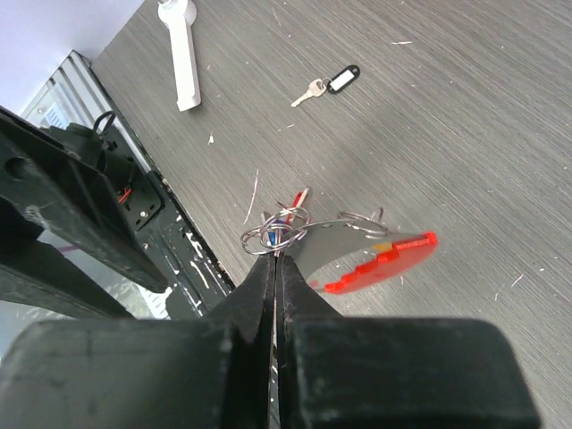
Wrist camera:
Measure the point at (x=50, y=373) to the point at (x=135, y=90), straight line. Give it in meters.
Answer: I get 0.664 m.
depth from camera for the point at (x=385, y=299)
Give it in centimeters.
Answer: It's 40.6 cm away.
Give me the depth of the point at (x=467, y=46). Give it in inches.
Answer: Somewhere near 16.1 in.
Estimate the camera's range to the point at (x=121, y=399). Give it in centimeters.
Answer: Close to 3.0 cm.
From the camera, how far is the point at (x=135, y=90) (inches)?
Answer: Its depth is about 23.9 in.
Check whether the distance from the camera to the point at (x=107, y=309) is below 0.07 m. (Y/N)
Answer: N
